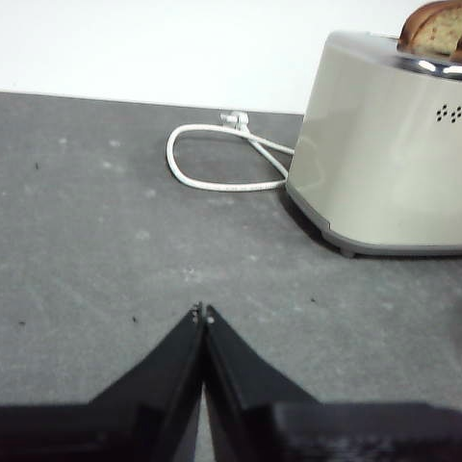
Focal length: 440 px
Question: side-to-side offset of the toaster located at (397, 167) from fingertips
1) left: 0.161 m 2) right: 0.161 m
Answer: 2

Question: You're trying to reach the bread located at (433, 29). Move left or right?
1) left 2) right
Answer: 2

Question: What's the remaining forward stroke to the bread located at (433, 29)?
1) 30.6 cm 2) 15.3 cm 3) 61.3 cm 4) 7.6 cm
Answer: 1

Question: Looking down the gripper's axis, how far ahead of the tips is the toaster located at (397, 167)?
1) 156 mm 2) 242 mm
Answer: 2

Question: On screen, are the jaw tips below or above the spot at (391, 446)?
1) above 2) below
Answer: 1

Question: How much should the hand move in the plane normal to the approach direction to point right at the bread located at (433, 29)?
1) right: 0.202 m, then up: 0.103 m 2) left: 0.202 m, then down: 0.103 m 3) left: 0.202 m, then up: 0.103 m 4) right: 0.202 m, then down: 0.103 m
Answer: 1

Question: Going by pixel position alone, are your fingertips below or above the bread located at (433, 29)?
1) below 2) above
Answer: 1

